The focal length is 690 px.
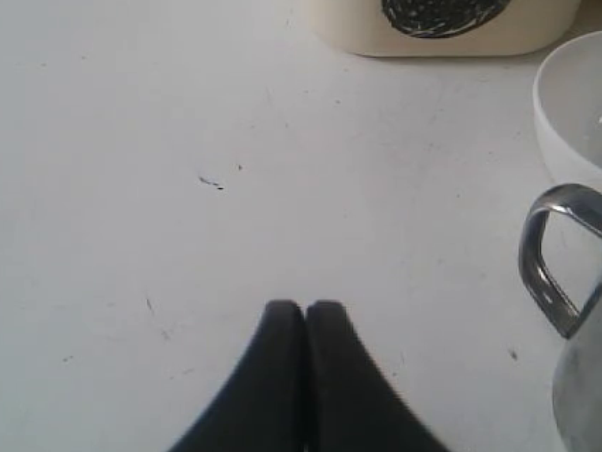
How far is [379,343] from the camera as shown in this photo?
10.50 inches

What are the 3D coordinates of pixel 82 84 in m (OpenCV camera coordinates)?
(-0.119, -0.077, 0.373)

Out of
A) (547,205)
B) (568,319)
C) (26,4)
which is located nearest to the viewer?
(547,205)

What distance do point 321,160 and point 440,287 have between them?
0.289 ft

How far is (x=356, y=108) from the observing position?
0.361m

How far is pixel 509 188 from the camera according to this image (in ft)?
1.059

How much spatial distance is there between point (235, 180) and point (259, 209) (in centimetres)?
2.3

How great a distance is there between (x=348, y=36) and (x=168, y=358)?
0.203 metres

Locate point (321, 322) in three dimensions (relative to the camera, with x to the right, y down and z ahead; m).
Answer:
(0.003, 0.015, 0.110)

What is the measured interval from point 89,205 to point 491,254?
0.581 feet

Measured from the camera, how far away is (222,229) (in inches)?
11.97

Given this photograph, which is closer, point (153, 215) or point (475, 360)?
point (475, 360)

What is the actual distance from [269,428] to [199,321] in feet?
0.644

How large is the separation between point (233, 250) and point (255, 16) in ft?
0.609

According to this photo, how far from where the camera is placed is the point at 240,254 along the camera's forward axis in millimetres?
295

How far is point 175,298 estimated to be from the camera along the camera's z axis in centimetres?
28.0

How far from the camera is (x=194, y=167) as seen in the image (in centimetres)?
33.0

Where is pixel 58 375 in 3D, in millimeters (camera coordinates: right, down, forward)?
(-87, 53, 257)

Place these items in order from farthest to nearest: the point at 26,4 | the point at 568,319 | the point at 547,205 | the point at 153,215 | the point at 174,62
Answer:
the point at 26,4 → the point at 174,62 → the point at 153,215 → the point at 568,319 → the point at 547,205

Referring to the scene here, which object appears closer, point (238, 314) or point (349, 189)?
point (238, 314)

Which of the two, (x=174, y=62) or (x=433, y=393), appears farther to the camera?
(x=174, y=62)

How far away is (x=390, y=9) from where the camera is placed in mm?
353

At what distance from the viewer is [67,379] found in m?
0.257
